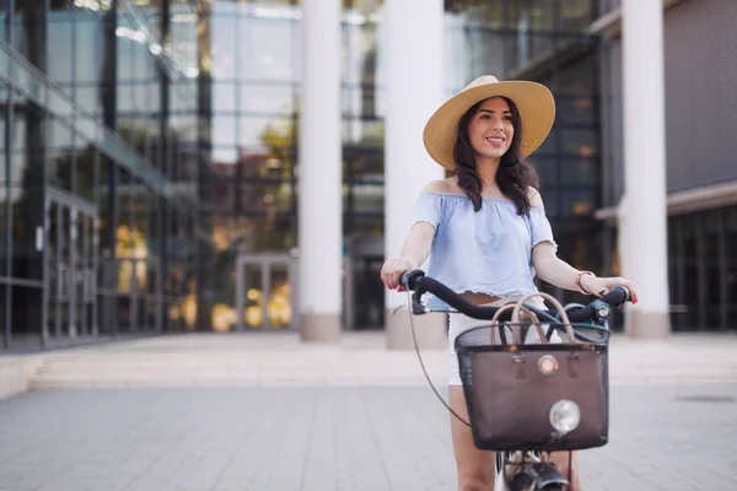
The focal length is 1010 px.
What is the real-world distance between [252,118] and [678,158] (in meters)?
13.3

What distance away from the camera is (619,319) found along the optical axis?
32.1 metres

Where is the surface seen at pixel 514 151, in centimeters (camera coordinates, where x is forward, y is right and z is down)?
(367, 53, -34)

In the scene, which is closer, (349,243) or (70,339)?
(70,339)

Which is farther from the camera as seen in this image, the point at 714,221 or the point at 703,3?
the point at 714,221

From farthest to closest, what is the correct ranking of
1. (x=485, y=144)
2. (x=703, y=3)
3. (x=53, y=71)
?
(x=703, y=3) > (x=53, y=71) > (x=485, y=144)

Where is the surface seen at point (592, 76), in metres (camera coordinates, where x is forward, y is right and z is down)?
(32.06, 7.14, -5.38)

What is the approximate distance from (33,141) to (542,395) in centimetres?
1514

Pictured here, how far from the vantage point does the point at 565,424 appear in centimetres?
267

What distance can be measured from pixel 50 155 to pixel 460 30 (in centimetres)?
1755

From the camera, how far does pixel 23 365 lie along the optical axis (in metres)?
13.8

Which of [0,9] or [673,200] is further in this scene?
[673,200]

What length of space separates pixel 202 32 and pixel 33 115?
1587cm

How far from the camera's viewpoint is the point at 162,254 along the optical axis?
1091 inches

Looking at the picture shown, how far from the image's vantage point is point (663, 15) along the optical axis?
85.8 ft

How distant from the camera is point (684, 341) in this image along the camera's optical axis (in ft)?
73.5

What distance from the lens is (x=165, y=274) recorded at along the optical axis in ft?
92.2

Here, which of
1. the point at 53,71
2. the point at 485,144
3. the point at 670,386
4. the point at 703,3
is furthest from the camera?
the point at 703,3

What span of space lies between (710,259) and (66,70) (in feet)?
66.7

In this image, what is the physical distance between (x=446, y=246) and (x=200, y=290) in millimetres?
28887

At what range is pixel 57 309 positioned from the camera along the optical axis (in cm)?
1781

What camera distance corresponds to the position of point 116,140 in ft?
73.2

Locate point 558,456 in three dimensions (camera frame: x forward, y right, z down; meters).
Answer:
(3.16, 0.60, 0.66)
